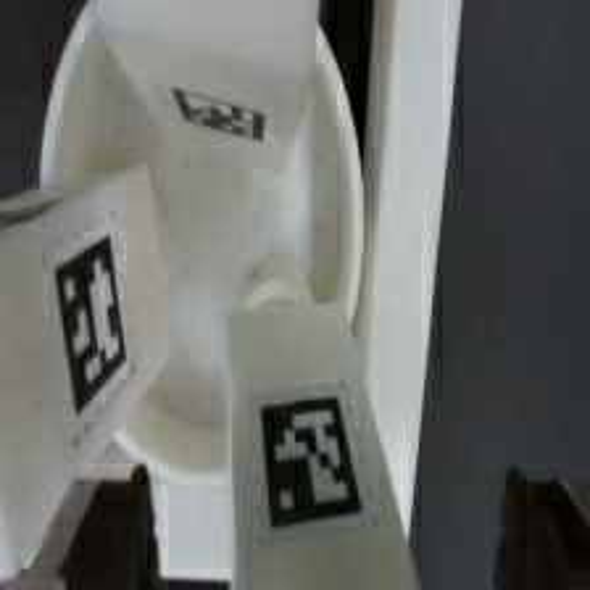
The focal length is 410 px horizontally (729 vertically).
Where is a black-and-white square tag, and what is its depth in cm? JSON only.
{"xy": [312, 480], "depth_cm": 9.4}
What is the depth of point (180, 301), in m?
0.16
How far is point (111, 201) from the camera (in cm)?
11.0
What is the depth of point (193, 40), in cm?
6.8
